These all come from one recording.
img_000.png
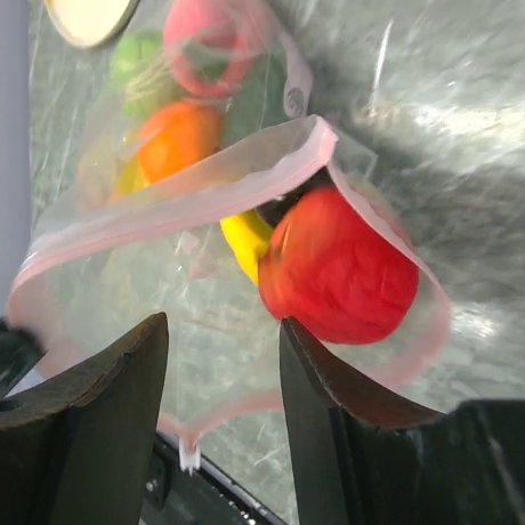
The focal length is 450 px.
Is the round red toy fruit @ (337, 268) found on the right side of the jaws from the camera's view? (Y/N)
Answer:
Y
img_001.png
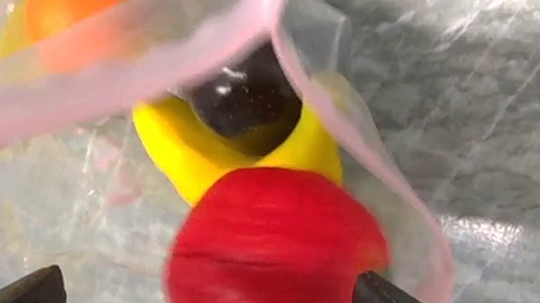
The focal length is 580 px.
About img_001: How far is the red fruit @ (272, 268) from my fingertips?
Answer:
I'd put it at 0.9 inches.
